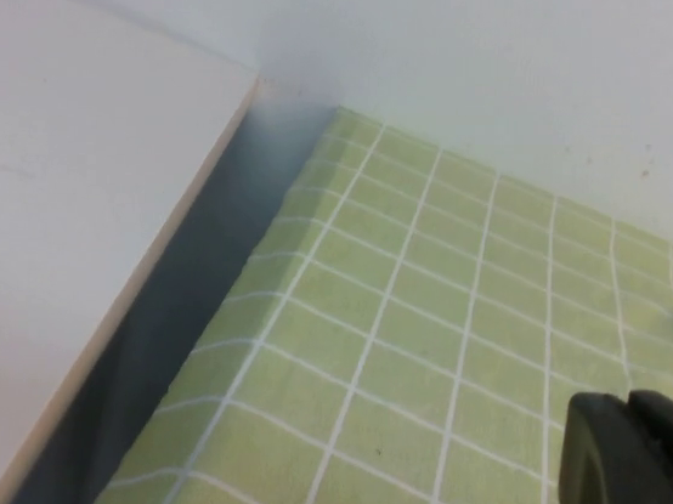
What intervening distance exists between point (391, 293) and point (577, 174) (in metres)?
0.252

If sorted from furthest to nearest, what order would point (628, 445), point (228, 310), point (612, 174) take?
point (612, 174)
point (228, 310)
point (628, 445)

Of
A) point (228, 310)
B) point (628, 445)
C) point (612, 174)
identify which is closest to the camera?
point (628, 445)

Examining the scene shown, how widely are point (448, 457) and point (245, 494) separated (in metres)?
0.105

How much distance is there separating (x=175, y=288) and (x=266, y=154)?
7.16 inches

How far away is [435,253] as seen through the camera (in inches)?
19.10

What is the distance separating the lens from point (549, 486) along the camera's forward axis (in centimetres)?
35.2

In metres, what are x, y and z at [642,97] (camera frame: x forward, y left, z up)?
(0.557, -0.229, 0.116)

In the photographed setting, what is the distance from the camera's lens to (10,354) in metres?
0.316

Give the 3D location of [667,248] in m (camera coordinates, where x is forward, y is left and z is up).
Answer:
(0.614, -0.274, 0.003)

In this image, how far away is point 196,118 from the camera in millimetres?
534

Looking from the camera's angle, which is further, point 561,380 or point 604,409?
point 561,380

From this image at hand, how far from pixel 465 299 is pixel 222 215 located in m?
0.300

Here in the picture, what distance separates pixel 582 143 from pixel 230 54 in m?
0.291

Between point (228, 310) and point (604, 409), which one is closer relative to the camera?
point (604, 409)

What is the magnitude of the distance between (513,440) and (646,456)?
294 mm

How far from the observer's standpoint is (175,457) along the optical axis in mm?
294

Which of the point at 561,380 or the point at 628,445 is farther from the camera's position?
the point at 561,380

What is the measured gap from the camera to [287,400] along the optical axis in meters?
0.336

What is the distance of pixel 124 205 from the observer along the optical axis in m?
0.424

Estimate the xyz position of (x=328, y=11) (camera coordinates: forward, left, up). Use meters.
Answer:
(0.561, 0.006, 0.182)

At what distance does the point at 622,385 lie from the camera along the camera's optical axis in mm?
438

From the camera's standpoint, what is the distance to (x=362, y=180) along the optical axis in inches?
20.87
